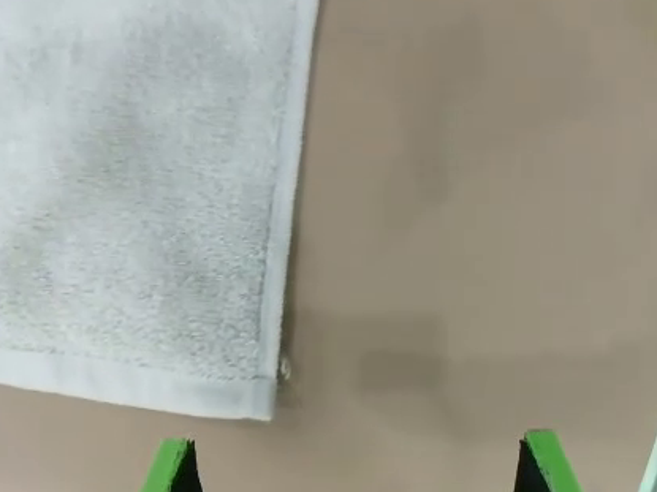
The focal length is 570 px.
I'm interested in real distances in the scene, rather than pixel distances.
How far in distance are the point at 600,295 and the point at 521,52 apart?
9.2 centimetres

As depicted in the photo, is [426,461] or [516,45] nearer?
[516,45]

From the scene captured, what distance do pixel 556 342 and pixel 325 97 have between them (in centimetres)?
12.0

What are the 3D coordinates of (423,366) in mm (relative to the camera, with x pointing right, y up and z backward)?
(34, -43, -200)

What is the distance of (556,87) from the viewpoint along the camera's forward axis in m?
0.184

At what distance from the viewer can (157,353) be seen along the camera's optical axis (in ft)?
0.661

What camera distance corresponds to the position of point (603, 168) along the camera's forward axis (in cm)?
18.7

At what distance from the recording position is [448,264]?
194 millimetres

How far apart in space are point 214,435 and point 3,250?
10.8cm

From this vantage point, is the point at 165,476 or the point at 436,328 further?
the point at 436,328

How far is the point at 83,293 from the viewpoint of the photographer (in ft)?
0.654

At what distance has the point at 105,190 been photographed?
0.635 ft

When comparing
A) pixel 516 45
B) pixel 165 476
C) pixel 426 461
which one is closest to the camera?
pixel 165 476

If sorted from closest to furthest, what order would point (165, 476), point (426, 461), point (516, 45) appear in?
point (165, 476), point (516, 45), point (426, 461)

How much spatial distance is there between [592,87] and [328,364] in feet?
0.449

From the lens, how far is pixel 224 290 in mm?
198

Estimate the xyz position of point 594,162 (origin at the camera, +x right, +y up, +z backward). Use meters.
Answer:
(0.093, 0.031, -0.187)

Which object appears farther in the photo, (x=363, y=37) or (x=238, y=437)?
(x=238, y=437)

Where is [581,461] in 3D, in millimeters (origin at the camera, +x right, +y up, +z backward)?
(102, -86, -204)

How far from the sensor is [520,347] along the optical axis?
19.8 centimetres

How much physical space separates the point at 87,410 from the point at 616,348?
0.207m

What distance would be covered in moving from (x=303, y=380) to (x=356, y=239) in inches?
2.13

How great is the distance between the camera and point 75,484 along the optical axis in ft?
0.696
